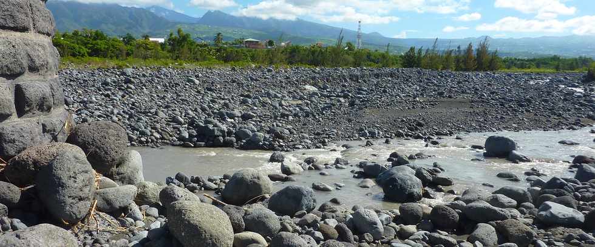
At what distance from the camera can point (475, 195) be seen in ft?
23.5

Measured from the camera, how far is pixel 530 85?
29562 millimetres

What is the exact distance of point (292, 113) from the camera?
15148mm

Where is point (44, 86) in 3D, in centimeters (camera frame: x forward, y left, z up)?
(460, 251, 36)

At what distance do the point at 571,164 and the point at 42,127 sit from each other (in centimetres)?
1075

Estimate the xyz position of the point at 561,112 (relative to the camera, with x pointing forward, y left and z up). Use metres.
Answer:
(18.86, -10.75, 0.46)

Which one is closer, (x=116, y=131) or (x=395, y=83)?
(x=116, y=131)

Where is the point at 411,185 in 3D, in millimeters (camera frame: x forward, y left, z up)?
(7578, -1870, -1007)

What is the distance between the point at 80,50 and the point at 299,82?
51.1ft

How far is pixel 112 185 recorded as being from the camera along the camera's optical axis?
5.02 m

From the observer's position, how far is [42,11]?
184 inches

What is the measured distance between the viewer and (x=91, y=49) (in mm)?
31453

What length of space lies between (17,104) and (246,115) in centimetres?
974

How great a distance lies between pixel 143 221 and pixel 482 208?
13.8ft

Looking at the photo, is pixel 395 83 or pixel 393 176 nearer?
pixel 393 176

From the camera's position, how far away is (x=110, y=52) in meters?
31.1

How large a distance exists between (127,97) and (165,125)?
130 inches

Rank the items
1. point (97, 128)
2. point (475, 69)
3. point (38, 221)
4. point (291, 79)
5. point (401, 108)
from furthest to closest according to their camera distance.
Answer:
point (475, 69)
point (291, 79)
point (401, 108)
point (97, 128)
point (38, 221)

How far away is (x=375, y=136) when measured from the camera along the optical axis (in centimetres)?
1309

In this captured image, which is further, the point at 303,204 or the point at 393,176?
the point at 393,176

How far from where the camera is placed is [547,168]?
10.3 meters

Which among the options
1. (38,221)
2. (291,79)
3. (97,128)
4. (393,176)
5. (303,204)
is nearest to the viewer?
(38,221)

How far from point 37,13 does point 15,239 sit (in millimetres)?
2393
